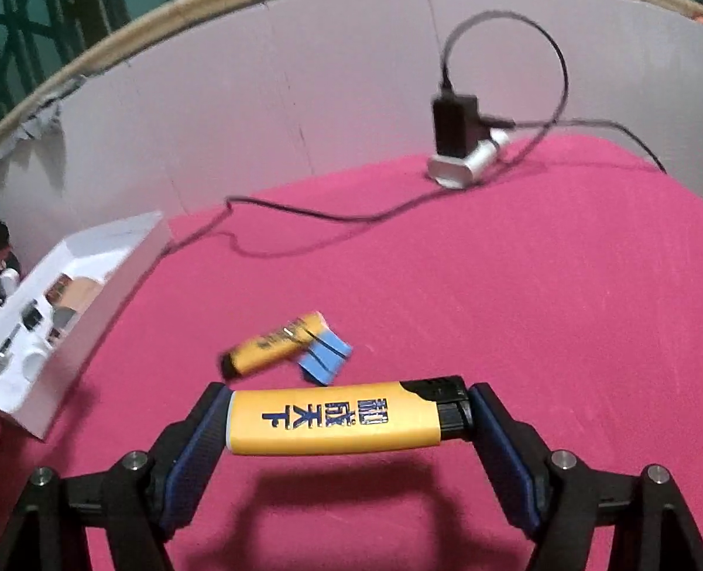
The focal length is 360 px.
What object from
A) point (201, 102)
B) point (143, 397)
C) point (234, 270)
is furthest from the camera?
point (201, 102)

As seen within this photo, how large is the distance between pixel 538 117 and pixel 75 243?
727 mm

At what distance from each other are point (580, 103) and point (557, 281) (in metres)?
0.38

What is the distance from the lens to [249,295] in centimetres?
30.1

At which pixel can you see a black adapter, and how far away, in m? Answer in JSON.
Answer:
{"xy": [455, 125], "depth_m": 0.332}

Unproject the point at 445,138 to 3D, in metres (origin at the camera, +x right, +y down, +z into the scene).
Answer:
(0.099, -0.155, 0.349)

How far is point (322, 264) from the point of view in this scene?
31.2 cm

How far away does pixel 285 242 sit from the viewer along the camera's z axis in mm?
353

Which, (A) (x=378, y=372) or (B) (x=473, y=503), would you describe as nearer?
(B) (x=473, y=503)

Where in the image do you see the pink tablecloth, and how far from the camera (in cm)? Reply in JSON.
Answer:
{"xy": [557, 315], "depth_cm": 21.2}

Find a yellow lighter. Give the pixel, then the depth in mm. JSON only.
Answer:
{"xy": [335, 419], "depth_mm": 103}

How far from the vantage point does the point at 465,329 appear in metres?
0.22

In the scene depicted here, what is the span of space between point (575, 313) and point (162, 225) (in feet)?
1.41

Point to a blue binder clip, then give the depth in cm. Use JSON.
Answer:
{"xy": [326, 356], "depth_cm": 21.7}

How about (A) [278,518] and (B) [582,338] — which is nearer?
(A) [278,518]

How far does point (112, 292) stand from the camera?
12.10 inches

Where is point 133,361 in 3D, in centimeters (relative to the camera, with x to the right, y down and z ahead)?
(-18.7, 6.5, 26.5)

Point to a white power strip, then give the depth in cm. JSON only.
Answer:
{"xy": [463, 166], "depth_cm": 35.2}

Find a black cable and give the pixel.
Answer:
(329, 215)

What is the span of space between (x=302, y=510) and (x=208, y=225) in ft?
1.16

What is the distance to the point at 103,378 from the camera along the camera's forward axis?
0.26 m

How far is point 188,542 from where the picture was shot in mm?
144

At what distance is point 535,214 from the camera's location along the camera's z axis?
0.990 ft
